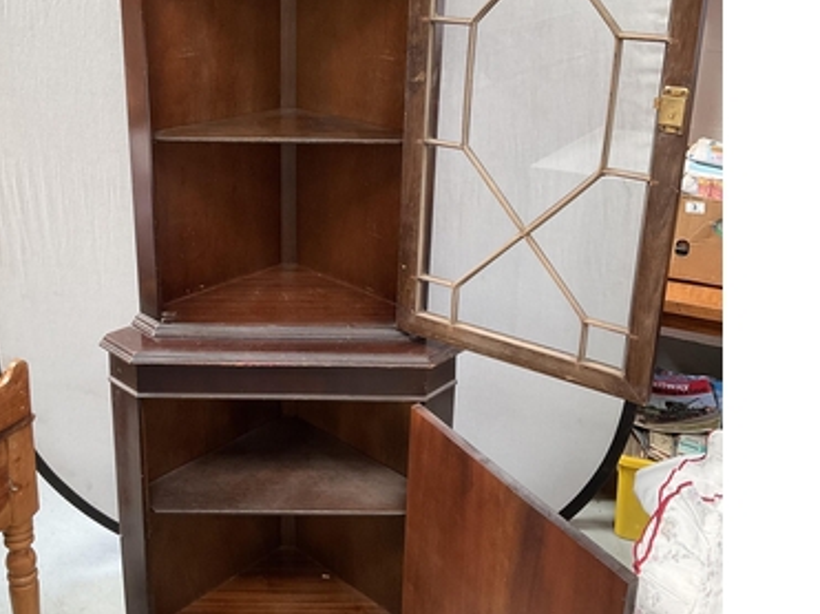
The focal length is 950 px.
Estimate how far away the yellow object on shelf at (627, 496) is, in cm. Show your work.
Edge pixels: (636, 456), (630, 543)
Actual size ~ 21.0 cm
Apparent size = sqrt((636 - 630)**2 + (543 - 456)**2) = 87 px
Depth = focal length * actual size / apparent size = 950 * 21.0 / 87 = 229.3 cm
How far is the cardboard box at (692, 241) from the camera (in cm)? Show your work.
Edge pixels: (708, 198), (695, 284)
Actual size ~ 19.8 cm
Apparent size = sqrt((708 - 695)**2 + (284 - 198)**2) = 87 px
Depth = focal length * actual size / apparent size = 950 * 19.8 / 87 = 216.2 cm
